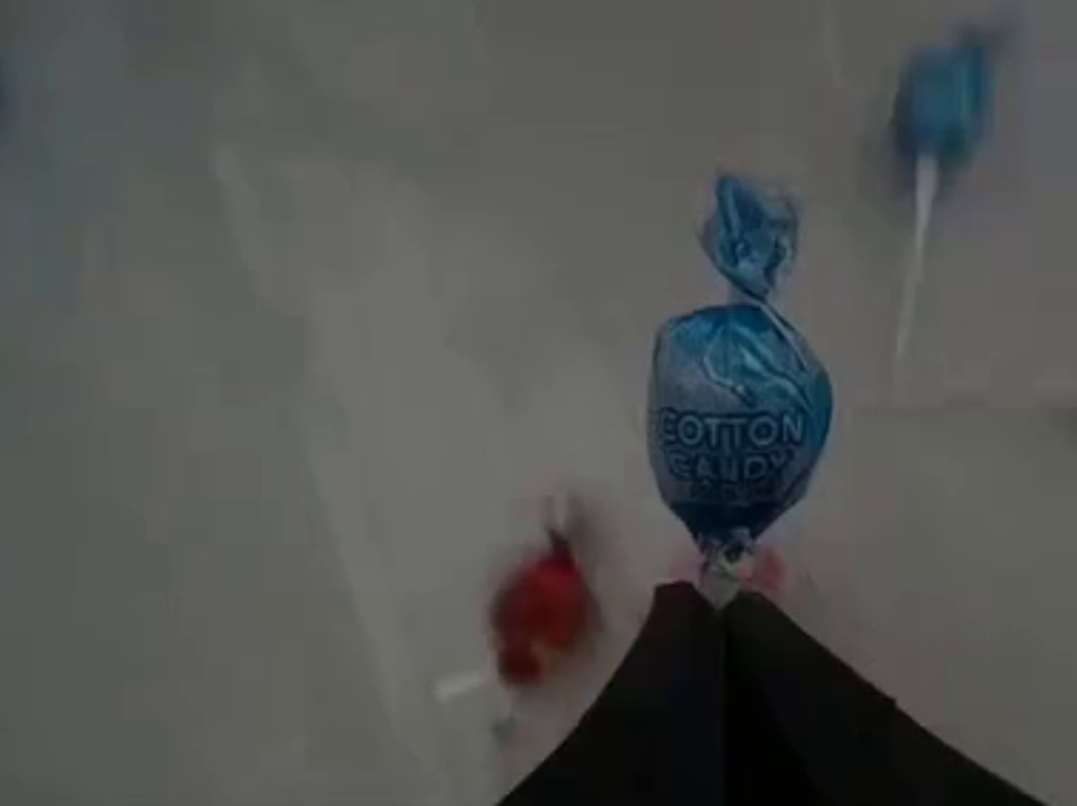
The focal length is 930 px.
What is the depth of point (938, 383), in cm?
19.5
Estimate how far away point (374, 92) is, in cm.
22.7
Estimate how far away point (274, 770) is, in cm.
19.1
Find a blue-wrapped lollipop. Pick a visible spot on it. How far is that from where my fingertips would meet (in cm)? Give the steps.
Where the fingertips would meet: at (719, 626), depth ≈ 10.9 cm
Blue-wrapped lollipop: at (742, 391), depth ≈ 9.7 cm
Forward = object depth - fingertip depth = 9.7 - 10.9 = -1.2 cm
Right of the fingertips ≈ 0.1 cm
Down from the fingertips ≈ -2.7 cm
Distance = √(forward² + right² + down²) = √((-1.2)² + 0.1² + (-2.7)²) = 3.0 cm
